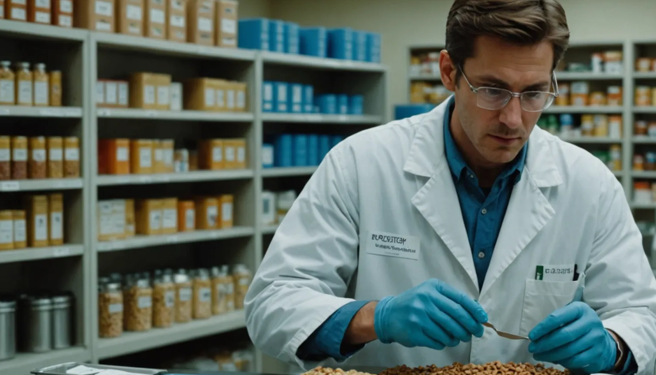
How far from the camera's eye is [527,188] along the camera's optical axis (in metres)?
2.03

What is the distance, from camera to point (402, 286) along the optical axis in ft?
6.65

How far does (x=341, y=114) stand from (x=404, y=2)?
3832 millimetres

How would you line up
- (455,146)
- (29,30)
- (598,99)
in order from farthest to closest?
1. (598,99)
2. (29,30)
3. (455,146)

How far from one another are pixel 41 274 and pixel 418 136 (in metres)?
2.91

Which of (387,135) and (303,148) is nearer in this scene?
(387,135)

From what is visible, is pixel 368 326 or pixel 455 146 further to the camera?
pixel 455 146

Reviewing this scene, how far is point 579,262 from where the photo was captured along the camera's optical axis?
2021mm

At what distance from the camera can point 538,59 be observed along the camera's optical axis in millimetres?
1809

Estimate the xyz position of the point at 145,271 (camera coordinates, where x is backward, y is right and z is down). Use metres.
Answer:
(-5.12, -1.08, 0.50)

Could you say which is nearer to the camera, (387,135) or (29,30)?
(387,135)

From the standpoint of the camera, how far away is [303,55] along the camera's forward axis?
586 centimetres

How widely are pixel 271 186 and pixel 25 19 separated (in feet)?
8.34

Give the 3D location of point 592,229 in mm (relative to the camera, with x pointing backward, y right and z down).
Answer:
(-2025, 632, 100)

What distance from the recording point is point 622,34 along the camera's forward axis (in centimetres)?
879

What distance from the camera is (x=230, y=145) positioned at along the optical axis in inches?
206

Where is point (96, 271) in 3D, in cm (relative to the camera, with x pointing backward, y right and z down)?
(-441, -118, 43)

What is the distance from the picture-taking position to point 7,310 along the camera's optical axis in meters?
3.97

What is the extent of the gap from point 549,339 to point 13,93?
3.08m

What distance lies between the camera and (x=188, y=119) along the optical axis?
5137 millimetres

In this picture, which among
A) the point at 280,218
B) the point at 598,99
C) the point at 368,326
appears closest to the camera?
the point at 368,326

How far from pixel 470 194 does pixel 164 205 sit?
3.05 meters

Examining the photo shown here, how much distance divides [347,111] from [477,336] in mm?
4771
